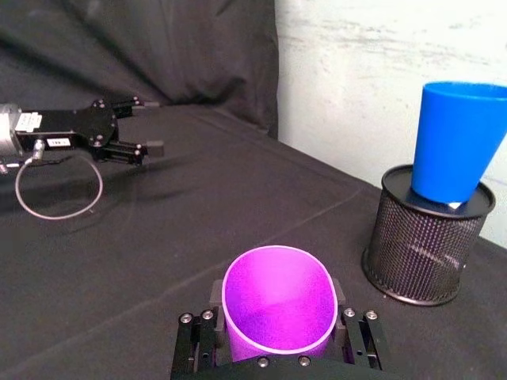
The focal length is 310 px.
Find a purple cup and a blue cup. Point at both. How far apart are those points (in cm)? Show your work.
Purple cup: pixel (279, 294), depth ~ 17.4 cm
Blue cup: pixel (462, 131), depth ~ 20.6 cm
Difference across the image ~ 15.9 cm
Depth difference = 20.6 - 17.4 = 3.2 cm
Straight-line distance = sqrt(difference across the image**2 + depth difference**2) = sqrt(15.9**2 + 3.2**2) = 16.2 cm
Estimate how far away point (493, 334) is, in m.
0.25
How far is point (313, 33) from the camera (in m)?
0.82
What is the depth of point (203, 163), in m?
0.53
